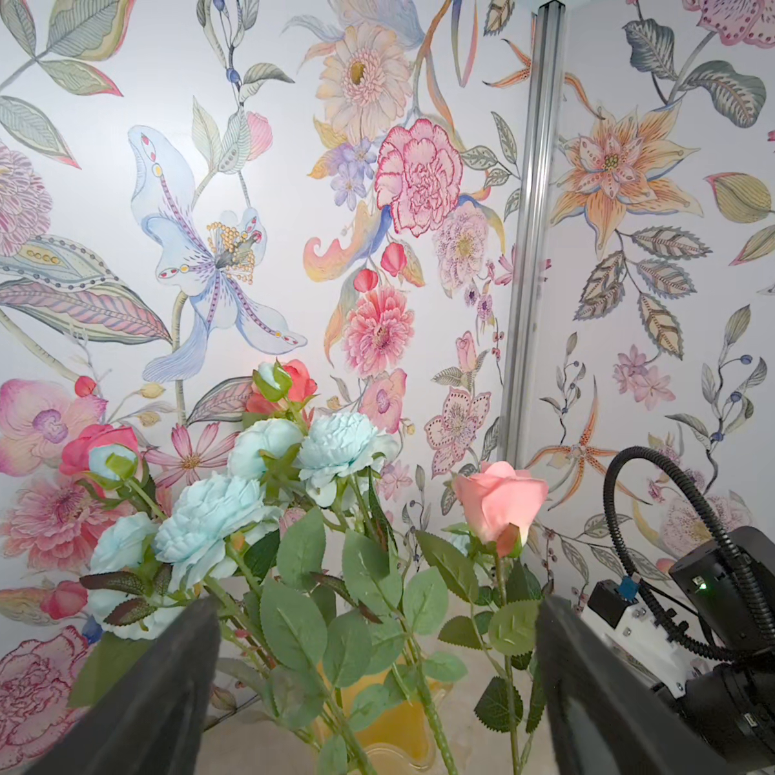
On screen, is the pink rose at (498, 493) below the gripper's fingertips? No.
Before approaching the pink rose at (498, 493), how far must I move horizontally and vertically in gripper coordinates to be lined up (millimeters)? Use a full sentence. To line the gripper up with the pink rose at (498, 493) in its own frame, it should move 80 mm to the right and 107 mm down.
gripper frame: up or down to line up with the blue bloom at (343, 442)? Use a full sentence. To aim directly at the blue bloom at (343, 442), the end effector must shift, in its own frame, down.
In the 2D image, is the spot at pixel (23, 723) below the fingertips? Yes.
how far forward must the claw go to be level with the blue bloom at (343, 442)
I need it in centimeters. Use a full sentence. Only counting the approach direction, the blue bloom at (343, 442) is forward of the fingertip plane by 18.3 cm.
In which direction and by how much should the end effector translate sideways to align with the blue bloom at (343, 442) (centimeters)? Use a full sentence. Compared with the fingertips, the blue bloom at (343, 442) sits off to the side by 2.4 cm to the left.
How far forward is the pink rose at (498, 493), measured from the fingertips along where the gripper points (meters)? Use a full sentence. The pink rose at (498, 493) lies ahead of the gripper tips, along the gripper axis, by 0.164 m.
